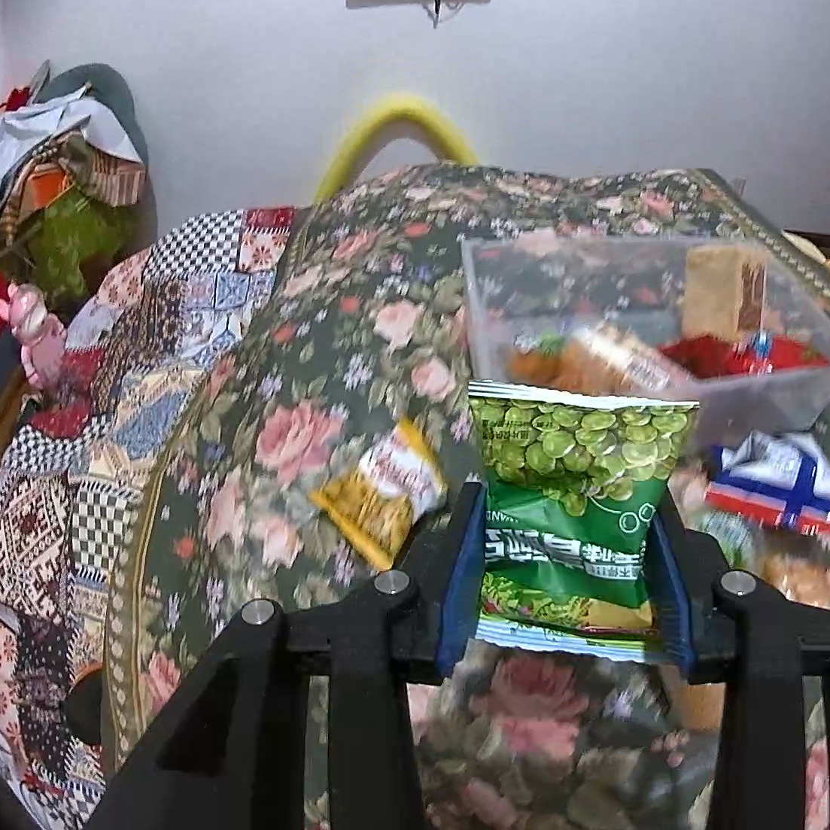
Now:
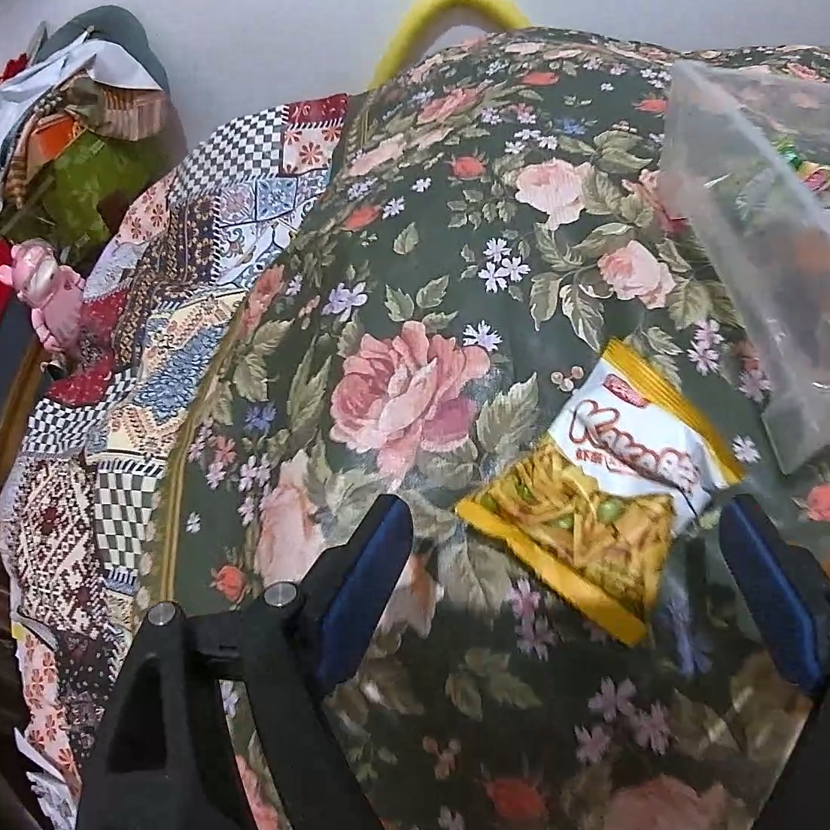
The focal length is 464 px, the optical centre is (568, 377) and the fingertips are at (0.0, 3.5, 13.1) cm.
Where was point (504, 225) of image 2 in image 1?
[363, 347]
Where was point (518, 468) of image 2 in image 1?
[342, 478]
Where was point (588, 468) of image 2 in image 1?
[374, 480]
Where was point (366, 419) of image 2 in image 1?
[273, 451]
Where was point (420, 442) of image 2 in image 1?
[300, 465]
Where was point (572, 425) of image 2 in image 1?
[370, 458]
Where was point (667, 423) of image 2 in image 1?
[414, 459]
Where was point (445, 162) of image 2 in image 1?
[337, 300]
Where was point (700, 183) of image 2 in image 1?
[475, 322]
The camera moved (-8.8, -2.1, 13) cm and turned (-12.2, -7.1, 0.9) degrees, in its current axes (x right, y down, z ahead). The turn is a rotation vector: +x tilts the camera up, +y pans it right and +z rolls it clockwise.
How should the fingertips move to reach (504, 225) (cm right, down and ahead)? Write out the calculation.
In image 1: (363, 347)
Lens distortion: too large to triangulate
Depth ≈ 20.8 cm
Right of the camera ≈ -3.0 cm
Down from the camera ≈ -7.1 cm
From the fingertips = (right, down, depth) − fingertips = (-3.0, -7.1, 20.8) − (0.0, 3.5, 13.1) = (-3.0, -10.6, 7.7) cm
Would the fingertips close on that exact spot? no
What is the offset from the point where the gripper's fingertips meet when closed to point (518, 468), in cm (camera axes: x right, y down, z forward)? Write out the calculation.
In image 1: (342, 478)
Lens distortion: too large to triangulate
Depth ≈ 14.2 cm
Right of the camera = (x − centre x) × depth ÷ focal length = (518 − 568) × 14.2 ÷ 464 = -1.5 cm
Down from the camera = (y − centre y) × depth ÷ focal length = (468 − 377) × 14.2 ÷ 464 = 2.8 cm
From the fingertips = (right, down, depth) − fingertips = (-1.5, 2.8, 14.2) − (0.0, 3.5, 13.1) = (-1.5, -0.7, 1.1) cm
Would the fingertips close on that exact spot? maybe
